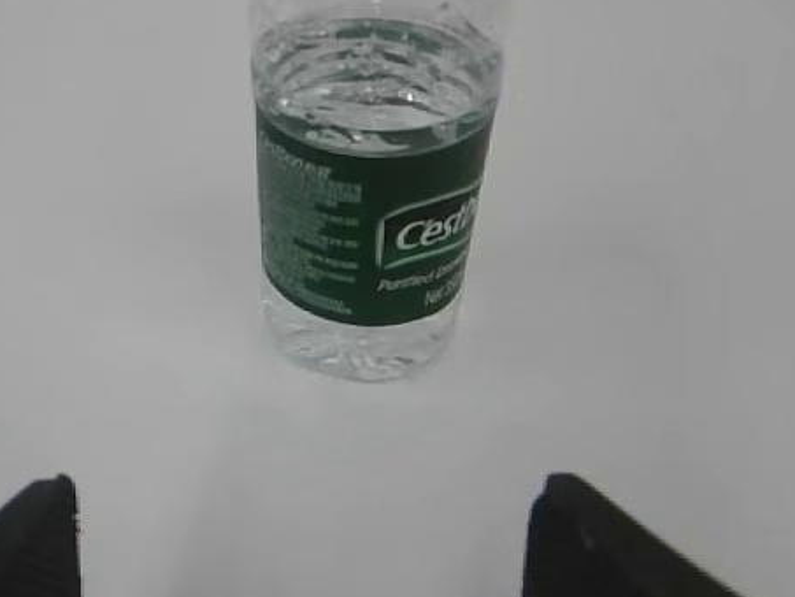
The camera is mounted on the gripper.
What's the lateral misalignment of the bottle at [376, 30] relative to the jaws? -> 0.018m to the right, roughly.
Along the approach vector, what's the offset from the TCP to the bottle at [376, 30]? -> Looks like 0.085m.
